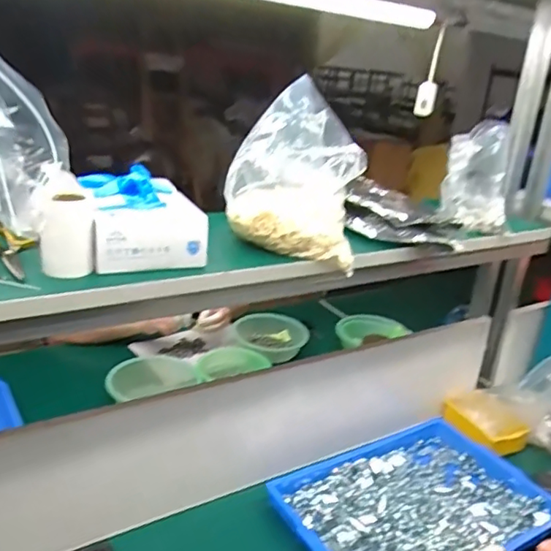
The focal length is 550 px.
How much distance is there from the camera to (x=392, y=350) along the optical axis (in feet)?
3.262

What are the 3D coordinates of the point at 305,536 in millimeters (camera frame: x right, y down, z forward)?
(45, 389, 813)

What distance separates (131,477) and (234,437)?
0.532 ft

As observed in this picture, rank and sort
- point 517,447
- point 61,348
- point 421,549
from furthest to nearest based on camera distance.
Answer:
point 61,348 > point 517,447 > point 421,549

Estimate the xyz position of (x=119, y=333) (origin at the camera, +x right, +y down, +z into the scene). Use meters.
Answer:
(-0.359, 0.134, 1.258)

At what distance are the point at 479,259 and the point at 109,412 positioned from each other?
0.622 m

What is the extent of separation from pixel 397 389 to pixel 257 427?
0.303 m

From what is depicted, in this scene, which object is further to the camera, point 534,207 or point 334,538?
point 534,207

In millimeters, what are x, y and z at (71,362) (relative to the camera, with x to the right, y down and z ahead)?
(-468, 200, 1252)

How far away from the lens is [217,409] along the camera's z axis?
0.804m

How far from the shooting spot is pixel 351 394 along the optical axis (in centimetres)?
95.6

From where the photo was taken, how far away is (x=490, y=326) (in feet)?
3.777

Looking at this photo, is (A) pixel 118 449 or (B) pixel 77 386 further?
(B) pixel 77 386

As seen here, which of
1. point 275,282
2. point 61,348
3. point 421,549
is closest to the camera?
point 275,282

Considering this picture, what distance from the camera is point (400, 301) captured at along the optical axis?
5.278 ft

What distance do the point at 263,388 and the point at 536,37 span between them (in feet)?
2.424

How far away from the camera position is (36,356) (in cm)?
121.5

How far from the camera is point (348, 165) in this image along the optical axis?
0.650 m

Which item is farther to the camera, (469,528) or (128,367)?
(128,367)

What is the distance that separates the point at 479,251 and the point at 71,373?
0.924 meters

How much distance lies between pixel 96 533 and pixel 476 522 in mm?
581

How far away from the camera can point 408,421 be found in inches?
41.22

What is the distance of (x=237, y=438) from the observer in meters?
0.848
